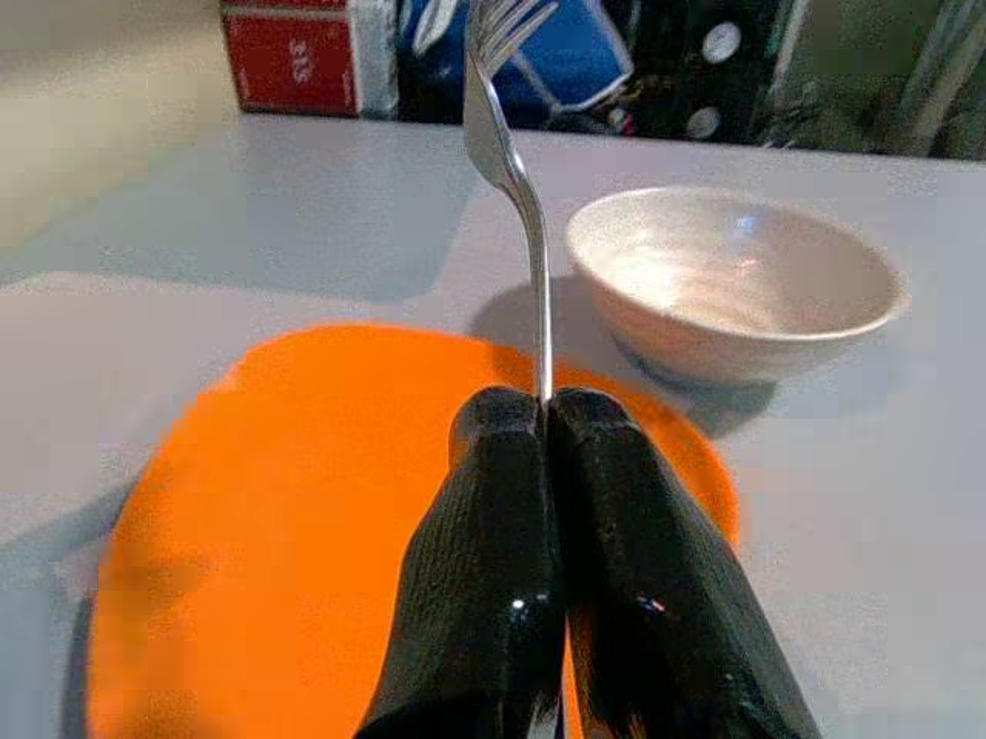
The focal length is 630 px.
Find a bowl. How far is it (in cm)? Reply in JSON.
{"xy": [731, 288], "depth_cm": 33.8}
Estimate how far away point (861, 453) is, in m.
0.265
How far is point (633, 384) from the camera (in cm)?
30.1
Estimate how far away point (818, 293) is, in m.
0.309
